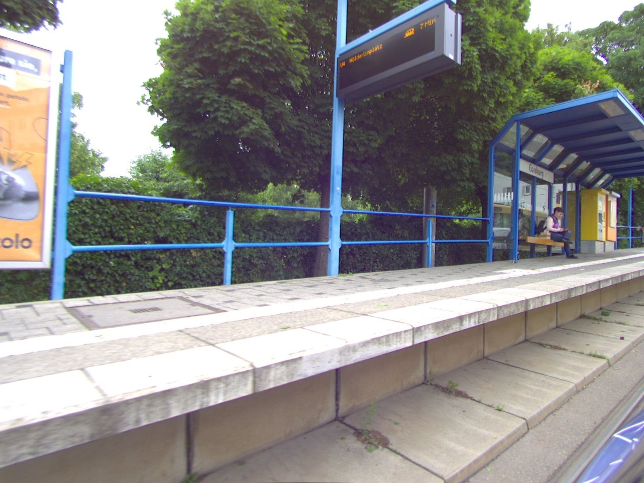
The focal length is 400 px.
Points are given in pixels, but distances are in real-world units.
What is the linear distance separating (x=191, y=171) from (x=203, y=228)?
113cm

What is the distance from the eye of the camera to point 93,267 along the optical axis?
6027mm

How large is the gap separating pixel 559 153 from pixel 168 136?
1062 cm

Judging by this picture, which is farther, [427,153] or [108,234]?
[427,153]

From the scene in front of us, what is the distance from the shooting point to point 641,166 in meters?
12.8

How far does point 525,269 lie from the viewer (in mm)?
6271

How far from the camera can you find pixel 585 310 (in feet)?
23.4

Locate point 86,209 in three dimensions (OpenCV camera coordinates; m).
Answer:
(-3.55, -0.47, 5.85)

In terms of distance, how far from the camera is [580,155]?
12147 mm

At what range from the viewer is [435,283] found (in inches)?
178

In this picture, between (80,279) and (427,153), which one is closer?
(80,279)

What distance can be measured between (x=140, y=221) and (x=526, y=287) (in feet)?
18.4

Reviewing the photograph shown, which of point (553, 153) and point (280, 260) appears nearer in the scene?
point (280, 260)

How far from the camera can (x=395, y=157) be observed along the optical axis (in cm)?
862

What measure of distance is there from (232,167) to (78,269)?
346 centimetres

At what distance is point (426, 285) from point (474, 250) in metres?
9.59

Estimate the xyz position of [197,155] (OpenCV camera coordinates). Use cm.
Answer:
(-208, -137, 652)

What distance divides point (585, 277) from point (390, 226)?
6.24 meters

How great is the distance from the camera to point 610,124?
932 cm

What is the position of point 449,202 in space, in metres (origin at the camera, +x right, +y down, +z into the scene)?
(5.36, -1.60, 17.10)

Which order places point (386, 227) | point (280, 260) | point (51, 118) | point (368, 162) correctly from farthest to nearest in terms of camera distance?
point (386, 227), point (280, 260), point (368, 162), point (51, 118)

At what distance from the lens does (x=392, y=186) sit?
1056 centimetres

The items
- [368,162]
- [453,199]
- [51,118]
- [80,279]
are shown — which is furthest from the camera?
[453,199]
